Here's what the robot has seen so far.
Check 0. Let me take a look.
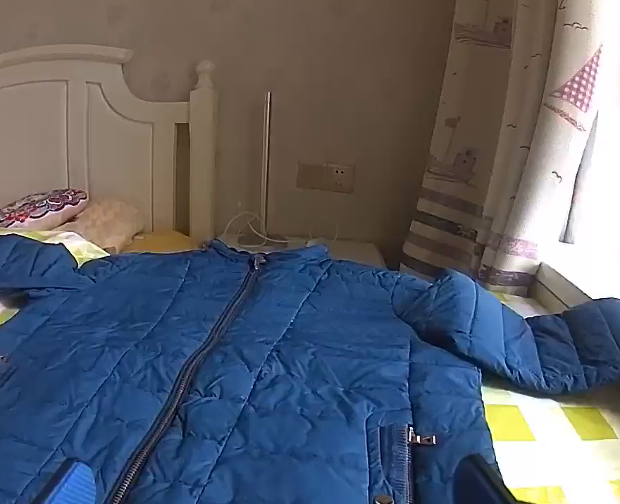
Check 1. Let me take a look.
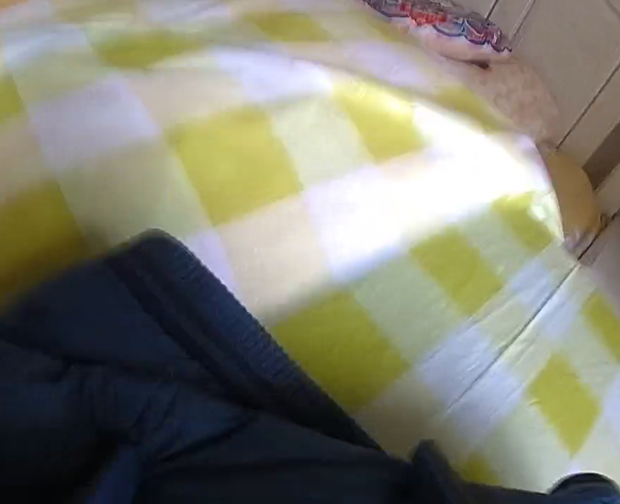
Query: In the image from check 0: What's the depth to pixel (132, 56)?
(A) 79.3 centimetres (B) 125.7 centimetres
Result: B
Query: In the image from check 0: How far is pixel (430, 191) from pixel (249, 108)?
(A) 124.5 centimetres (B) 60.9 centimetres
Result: B
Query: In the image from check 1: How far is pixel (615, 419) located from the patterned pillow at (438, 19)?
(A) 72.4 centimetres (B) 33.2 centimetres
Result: A
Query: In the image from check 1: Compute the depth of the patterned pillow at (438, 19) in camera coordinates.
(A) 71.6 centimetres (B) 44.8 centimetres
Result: A
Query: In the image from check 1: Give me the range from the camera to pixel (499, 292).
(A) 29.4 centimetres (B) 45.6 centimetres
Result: A
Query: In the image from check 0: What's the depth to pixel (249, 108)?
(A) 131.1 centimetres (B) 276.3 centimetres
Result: A
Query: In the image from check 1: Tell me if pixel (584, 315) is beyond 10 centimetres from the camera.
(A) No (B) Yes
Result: B
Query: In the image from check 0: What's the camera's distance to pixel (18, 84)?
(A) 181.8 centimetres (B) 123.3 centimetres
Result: B
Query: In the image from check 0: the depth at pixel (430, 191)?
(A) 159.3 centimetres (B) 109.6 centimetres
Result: B
